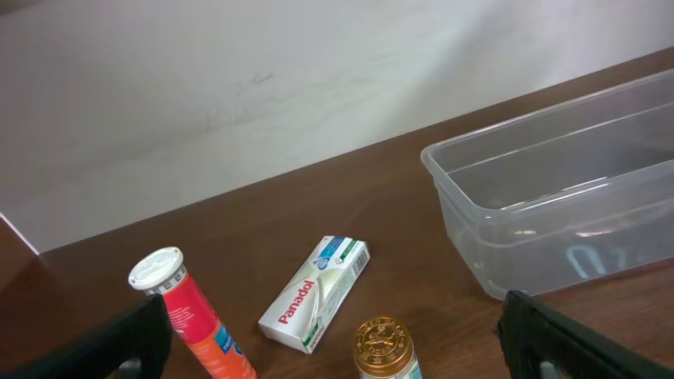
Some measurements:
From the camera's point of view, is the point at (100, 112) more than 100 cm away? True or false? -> false
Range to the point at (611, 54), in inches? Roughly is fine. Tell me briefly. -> The point at (611, 54) has a depth from the camera of 24 in.
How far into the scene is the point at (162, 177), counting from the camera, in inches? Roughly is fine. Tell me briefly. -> The range from the camera to the point at (162, 177) is 24 in.
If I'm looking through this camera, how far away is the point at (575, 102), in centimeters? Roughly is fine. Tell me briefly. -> In this image, the depth of the point at (575, 102) is roughly 32 cm.
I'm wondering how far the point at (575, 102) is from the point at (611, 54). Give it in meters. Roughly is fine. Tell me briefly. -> Between the point at (611, 54) and the point at (575, 102), the distance is 0.43 m.
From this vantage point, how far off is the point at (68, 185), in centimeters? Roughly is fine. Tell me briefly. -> The depth of the point at (68, 185) is 58 cm.
